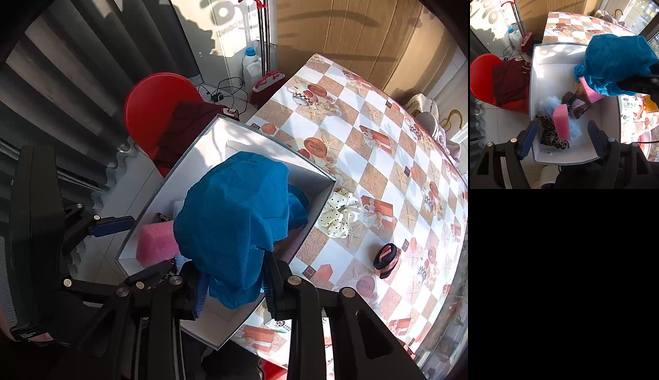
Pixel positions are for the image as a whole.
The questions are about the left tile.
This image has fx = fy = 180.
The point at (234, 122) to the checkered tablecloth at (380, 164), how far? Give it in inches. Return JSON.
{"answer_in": 13}
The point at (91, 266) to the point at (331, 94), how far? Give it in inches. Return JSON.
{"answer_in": 64}
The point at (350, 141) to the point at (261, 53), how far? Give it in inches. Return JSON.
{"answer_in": 26}
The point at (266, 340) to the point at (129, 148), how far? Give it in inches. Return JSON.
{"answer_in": 48}
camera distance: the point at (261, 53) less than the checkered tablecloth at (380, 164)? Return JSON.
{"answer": false}
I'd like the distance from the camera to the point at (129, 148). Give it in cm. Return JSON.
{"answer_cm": 100}
